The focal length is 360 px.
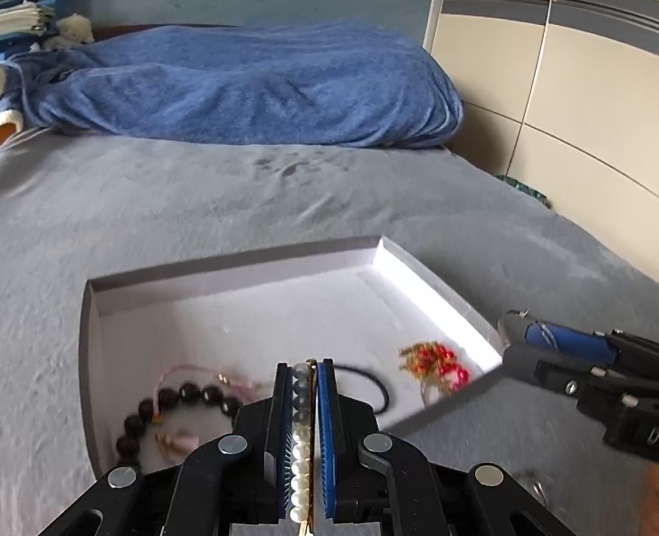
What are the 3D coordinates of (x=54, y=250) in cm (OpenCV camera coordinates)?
(-30.5, -2.4, 31.7)

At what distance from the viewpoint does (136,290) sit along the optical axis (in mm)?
264

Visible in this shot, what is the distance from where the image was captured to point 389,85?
94.9cm

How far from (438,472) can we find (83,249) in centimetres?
39.9

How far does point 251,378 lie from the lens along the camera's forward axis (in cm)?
23.9

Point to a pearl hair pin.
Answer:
[301, 456]

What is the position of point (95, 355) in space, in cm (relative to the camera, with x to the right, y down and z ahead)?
(-16.0, 5.9, 20.5)

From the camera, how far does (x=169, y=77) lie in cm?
80.0

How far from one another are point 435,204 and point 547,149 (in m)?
1.037

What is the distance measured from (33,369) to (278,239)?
0.302 m

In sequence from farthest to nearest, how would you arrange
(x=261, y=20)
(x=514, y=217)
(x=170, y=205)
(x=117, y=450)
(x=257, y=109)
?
(x=261, y=20)
(x=257, y=109)
(x=514, y=217)
(x=170, y=205)
(x=117, y=450)

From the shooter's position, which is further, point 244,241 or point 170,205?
point 170,205

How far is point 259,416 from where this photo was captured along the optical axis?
87 millimetres

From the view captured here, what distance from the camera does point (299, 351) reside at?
27.0 cm

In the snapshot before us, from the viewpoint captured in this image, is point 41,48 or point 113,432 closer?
point 113,432

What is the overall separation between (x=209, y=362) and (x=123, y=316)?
90 mm

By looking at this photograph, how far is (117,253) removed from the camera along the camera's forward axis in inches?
13.30

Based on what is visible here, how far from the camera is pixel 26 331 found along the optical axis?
0.708 feet
